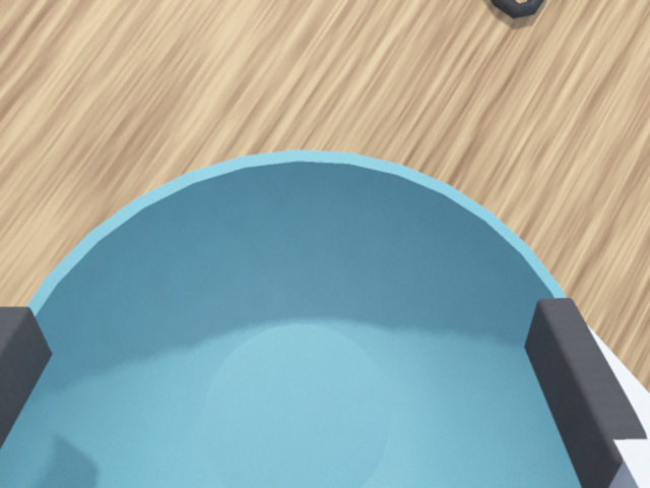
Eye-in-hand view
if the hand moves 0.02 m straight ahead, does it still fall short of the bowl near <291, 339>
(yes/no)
yes
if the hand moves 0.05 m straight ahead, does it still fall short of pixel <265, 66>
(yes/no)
yes
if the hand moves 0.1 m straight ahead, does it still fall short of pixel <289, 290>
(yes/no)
no
